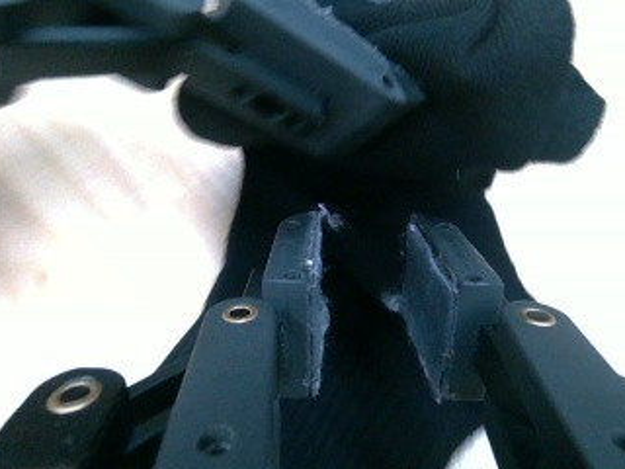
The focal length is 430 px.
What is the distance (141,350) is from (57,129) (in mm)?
101

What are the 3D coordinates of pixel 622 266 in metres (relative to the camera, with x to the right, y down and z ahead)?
(0.102, 0.011, 0.134)

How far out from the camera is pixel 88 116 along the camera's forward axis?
17.5 centimetres

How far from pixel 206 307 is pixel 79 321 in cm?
4.1

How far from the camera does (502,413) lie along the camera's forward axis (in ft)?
0.217

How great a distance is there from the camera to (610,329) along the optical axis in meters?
0.125

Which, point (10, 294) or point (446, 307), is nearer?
point (446, 307)

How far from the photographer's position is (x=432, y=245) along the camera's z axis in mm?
85

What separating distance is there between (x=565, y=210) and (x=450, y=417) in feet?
0.290

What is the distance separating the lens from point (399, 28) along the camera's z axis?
0.078 m

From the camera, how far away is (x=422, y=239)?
90mm

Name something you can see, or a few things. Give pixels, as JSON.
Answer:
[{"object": "sock", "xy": [502, 88]}]

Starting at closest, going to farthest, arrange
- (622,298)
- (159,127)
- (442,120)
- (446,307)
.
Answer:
(446,307)
(442,120)
(622,298)
(159,127)

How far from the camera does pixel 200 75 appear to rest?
7.5 centimetres

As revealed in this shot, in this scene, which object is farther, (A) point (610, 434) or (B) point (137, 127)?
(B) point (137, 127)

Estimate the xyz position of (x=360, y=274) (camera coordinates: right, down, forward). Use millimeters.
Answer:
(12, 10, 109)

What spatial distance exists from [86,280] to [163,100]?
0.264 feet

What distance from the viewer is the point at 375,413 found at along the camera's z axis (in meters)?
0.101
